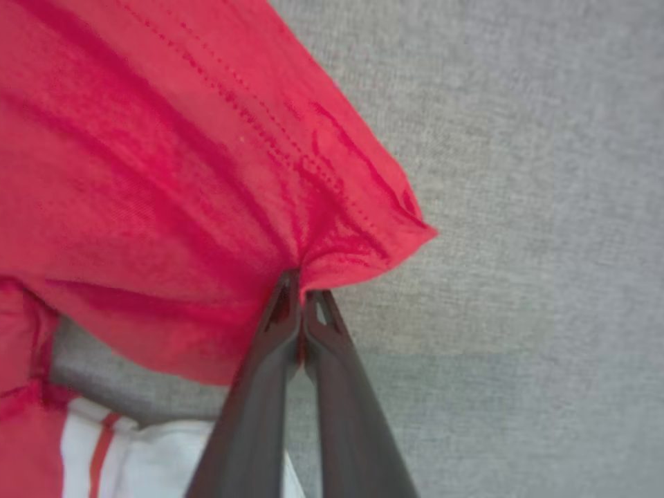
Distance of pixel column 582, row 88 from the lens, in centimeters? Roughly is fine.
Relative to the camera, pixel column 582, row 88 sits at a depth of 11 cm.
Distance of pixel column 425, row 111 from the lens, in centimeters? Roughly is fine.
Relative to the camera, pixel column 425, row 111 sits at a depth of 10 cm.
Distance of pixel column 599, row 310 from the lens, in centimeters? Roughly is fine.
Relative to the camera, pixel column 599, row 310 sits at a depth of 13 cm.
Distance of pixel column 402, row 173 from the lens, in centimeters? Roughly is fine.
Relative to the camera, pixel column 402, row 173 sits at a depth of 10 cm.
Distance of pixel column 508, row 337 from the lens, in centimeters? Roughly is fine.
Relative to the camera, pixel column 508, row 337 sits at a depth of 12 cm.
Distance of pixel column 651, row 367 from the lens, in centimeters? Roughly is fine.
Relative to the camera, pixel column 651, row 367 sits at a depth of 15 cm.
